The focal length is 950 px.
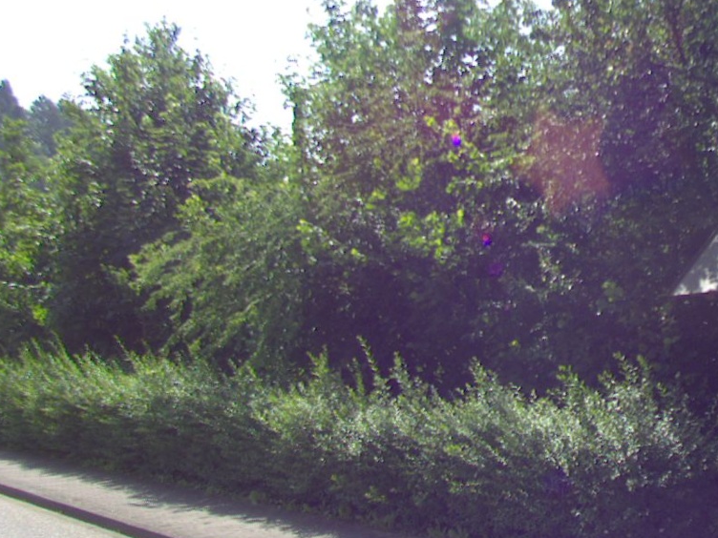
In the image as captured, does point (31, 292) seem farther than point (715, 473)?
Yes

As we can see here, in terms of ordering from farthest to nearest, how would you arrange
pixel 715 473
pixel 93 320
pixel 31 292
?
pixel 31 292, pixel 93 320, pixel 715 473

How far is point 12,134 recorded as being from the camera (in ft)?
87.0

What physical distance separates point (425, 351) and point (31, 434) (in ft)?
20.4

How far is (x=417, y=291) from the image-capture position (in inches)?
400

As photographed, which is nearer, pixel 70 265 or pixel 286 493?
pixel 286 493

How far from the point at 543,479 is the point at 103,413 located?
24.7 ft

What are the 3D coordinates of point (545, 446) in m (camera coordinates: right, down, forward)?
(1.34, 1.24, 6.68)

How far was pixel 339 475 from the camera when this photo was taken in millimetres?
8627

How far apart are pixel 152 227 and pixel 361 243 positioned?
7404mm

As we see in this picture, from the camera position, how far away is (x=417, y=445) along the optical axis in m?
8.15

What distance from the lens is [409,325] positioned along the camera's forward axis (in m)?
12.1

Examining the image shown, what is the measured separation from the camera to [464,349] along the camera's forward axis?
9822mm

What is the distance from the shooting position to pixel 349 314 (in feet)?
38.7

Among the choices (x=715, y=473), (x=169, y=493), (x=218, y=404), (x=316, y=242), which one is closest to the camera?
(x=715, y=473)

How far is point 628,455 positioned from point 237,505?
555 centimetres

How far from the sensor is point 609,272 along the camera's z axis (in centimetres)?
933

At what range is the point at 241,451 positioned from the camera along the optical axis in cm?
1027

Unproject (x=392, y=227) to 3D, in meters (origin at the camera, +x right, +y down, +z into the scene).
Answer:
(0.40, -0.45, 10.82)

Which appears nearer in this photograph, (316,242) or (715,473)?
(715,473)

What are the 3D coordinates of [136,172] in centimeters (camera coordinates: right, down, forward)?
(-396, -168, 1836)

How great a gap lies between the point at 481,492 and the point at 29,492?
7330 mm

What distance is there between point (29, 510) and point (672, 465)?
7.55 metres
